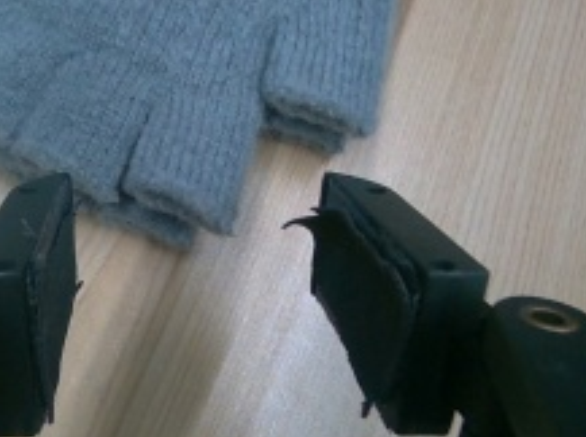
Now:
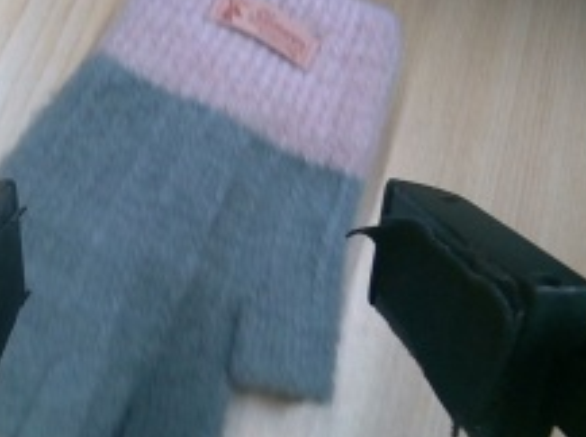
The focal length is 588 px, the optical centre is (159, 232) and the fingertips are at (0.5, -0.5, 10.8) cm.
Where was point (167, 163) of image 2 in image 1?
out of view
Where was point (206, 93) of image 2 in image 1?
out of view
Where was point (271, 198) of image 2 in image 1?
out of view
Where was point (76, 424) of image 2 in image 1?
[88, 122]
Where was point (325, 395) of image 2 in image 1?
[368, 127]
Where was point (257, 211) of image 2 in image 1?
out of view
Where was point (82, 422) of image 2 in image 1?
[96, 122]
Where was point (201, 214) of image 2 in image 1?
out of view
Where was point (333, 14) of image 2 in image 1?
out of view
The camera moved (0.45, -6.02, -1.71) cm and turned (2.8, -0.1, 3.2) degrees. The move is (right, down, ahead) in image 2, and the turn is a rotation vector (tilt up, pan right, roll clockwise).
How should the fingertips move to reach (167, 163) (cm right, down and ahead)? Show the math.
Same point in image 1: out of view, so can't triangulate
Depth: about 16.0 cm
Right of the camera = (x - centre x) * depth / focal length = (167 - 159) * 16.0 / 588 = 0.2 cm
Down from the camera = (y - centre y) * depth / focal length = (163 - 232) * 16.0 / 588 = -1.9 cm
Offset = (right, down, depth) - fingertips = (0.2, -1.9, 16.0) - (0.5, -0.5, 10.8) = (-0.3, -1.4, 5.2) cm
Between the fingers? no
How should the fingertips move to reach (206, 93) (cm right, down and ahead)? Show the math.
Same point in image 1: out of view, so can't triangulate
Depth: about 15.7 cm
Right of the camera = (x - centre x) * depth / focal length = (206 - 159) * 15.7 / 588 = 1.3 cm
Down from the camera = (y - centre y) * depth / focal length = (93 - 232) * 15.7 / 588 = -3.7 cm
Offset = (right, down, depth) - fingertips = (1.3, -3.7, 15.7) - (0.5, -0.5, 10.8) = (0.8, -3.2, 4.9) cm
Between the fingers? no
